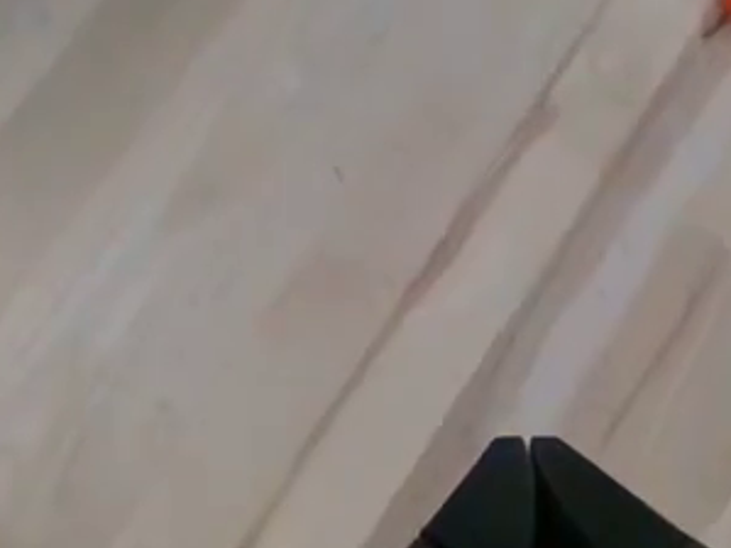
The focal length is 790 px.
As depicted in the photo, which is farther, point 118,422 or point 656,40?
point 656,40

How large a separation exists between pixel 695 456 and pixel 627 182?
5.45 inches

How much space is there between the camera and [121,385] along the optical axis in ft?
1.164

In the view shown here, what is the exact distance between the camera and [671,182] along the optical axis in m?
0.384

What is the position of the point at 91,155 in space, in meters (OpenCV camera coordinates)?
(-0.120, -0.052, 0.367)

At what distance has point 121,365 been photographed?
1.167ft

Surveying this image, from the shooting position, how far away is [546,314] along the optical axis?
371 mm

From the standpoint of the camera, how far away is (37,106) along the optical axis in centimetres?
36.9

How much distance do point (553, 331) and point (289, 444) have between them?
5.25 inches

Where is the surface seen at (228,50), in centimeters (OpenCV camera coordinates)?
(-6.1, -10.2, 37.8)

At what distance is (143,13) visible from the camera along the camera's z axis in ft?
1.238

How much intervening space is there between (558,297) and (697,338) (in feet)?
0.243

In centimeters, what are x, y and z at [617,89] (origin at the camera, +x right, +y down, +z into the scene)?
(12.5, -9.2, 38.8)

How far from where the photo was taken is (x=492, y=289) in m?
0.371

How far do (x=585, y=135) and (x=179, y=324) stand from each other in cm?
21.1

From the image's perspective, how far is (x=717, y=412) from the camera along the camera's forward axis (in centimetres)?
37.0

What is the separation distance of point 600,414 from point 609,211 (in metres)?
0.099

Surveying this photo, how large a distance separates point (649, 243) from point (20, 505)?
0.309 m

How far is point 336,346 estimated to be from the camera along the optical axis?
0.363 m
